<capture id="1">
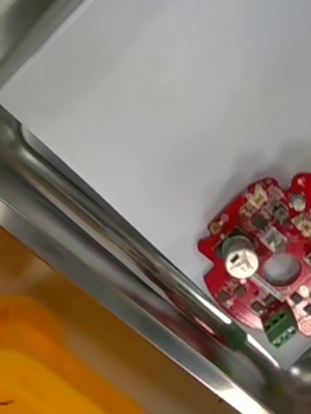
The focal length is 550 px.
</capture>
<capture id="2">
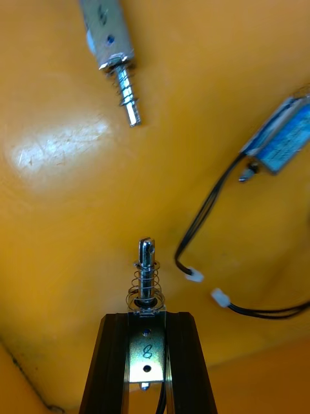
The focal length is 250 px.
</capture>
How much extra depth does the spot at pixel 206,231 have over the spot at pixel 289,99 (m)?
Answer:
0.021 metres.
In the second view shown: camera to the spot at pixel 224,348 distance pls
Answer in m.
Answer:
0.143 metres.
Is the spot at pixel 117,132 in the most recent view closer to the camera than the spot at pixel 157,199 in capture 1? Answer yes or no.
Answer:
Yes.
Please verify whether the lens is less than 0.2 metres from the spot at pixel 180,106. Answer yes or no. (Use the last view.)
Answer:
Yes.
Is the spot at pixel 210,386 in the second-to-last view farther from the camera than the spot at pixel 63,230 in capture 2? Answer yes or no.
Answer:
Yes.
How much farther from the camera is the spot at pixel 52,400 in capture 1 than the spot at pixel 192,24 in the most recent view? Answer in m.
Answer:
0.117 metres.
